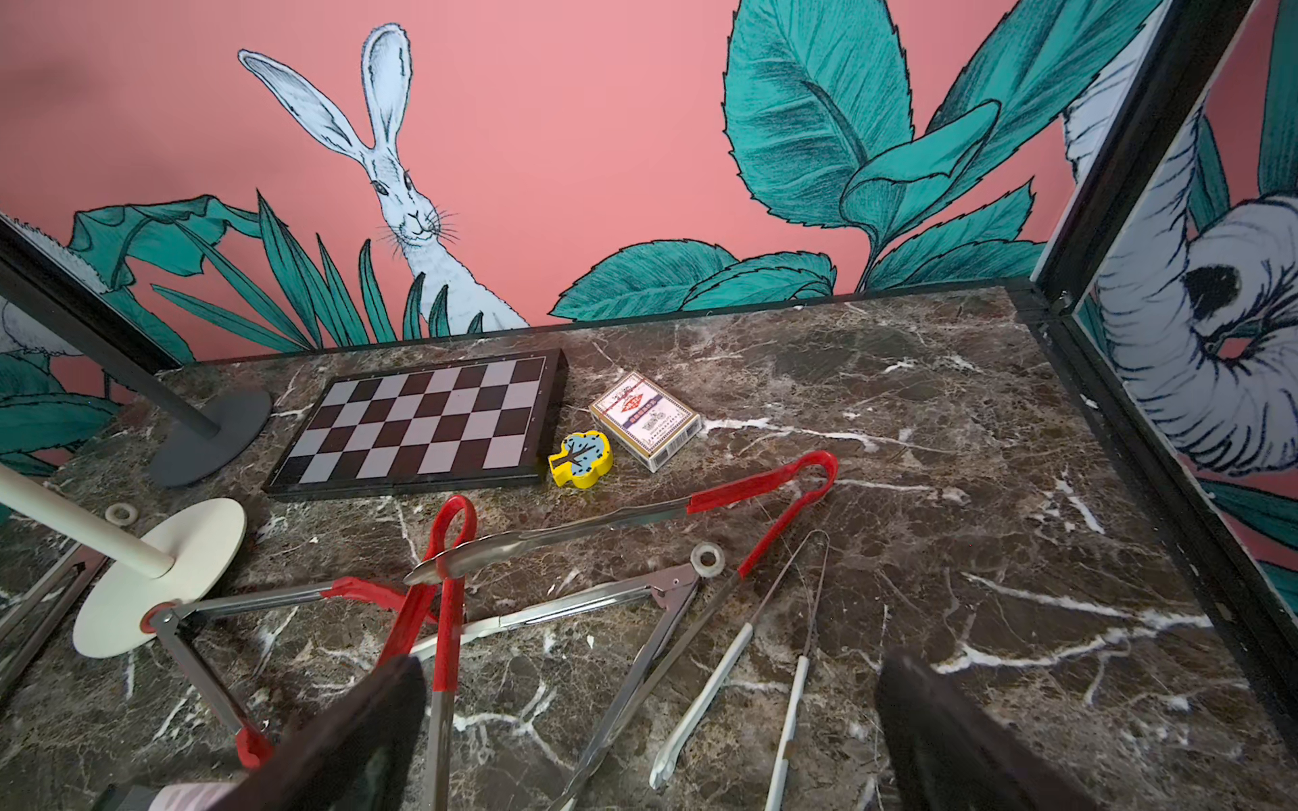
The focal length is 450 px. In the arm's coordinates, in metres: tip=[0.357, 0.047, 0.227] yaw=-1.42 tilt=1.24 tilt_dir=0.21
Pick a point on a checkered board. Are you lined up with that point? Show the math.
Checkered board: at (443, 426)
Going straight down, the gripper lands at: (716, 808)
Gap right in the picture ≈ -0.229 m
Gap up in the picture ≈ 0.266 m
Picture right, in the arm's axes = (cos(yaw), sin(yaw)) = (cos(-1.42), sin(-1.42)) = (0.150, -0.989)
Picture up, in the arm's axes = (-sin(yaw), cos(yaw)) = (0.989, 0.150)
Move = gap right × picture right + gap up × picture up = -0.229 × (0.150, -0.989) + 0.266 × (0.989, 0.150) = (0.229, 0.266) m
Goal = tip + move = (0.357, 0.047) + (0.229, 0.266) = (0.586, 0.313) m
Distance to move = √(0.229² + 0.266²) = 0.351 m
Lined up (within 0.02 m)? 0.351 ≥ 0.02, so no
